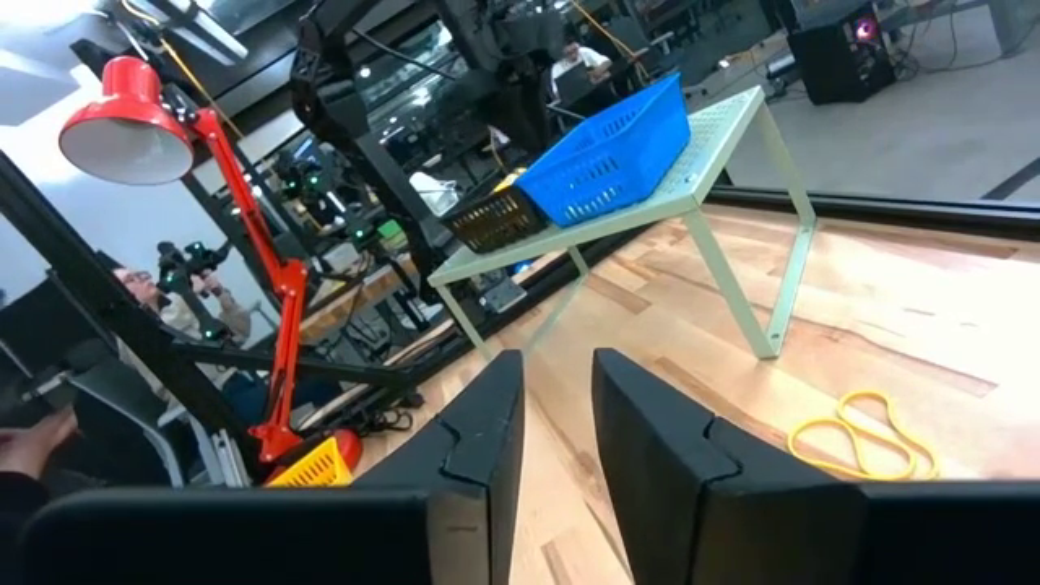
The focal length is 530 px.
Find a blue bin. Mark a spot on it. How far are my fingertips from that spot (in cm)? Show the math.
Where the fingertips would meet: pixel (572, 382), depth ~ 10.9 cm
Blue bin: pixel (597, 173), depth ~ 40.8 cm
Forward = object depth - fingertip depth = 40.8 - 10.9 = 29.9 cm
Right of the fingertips ~ 4.8 cm
Down from the fingertips ~ -11.0 cm
Distance = sqrt(forward**2 + right**2 + down**2) = sqrt(29.9**2 + 4.8**2 + (-11.0)**2) = 32.2 cm
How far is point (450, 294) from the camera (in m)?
0.619
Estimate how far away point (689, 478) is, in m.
0.063
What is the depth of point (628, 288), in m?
0.660
